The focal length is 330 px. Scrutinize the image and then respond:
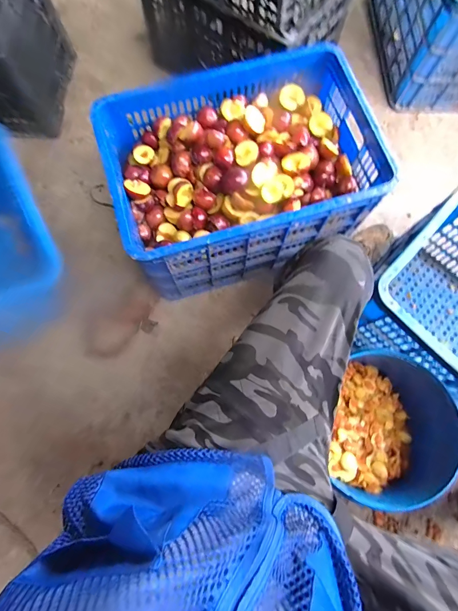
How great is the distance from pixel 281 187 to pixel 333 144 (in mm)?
186

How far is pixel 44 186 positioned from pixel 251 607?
113.0 centimetres

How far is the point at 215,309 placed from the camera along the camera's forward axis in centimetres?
86.1

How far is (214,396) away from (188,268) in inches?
13.88

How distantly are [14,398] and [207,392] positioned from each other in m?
0.594

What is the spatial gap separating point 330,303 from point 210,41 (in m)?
0.908

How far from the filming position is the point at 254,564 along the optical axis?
0.890ft

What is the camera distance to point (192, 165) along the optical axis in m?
0.722

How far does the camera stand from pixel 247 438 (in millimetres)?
415

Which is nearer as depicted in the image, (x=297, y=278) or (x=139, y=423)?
(x=297, y=278)

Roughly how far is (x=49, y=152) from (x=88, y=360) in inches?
25.88

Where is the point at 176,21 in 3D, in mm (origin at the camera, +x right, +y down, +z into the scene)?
(-148, -810, 931)

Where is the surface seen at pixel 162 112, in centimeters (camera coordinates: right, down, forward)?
(-14.7, -42.8, 72.6)

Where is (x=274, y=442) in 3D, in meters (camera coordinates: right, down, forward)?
(0.059, 0.177, 0.421)

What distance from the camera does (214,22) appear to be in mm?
861

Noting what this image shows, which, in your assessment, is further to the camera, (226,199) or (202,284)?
(202,284)

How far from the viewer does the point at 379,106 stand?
1.079 meters

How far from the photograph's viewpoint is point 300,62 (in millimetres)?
716

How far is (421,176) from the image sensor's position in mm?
1014

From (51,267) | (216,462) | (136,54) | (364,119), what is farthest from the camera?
(136,54)

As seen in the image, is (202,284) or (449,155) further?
(449,155)

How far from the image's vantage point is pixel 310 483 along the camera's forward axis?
0.436 meters

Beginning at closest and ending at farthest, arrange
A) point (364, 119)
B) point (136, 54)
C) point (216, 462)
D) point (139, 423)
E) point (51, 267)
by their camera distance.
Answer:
point (216, 462) → point (364, 119) → point (139, 423) → point (51, 267) → point (136, 54)
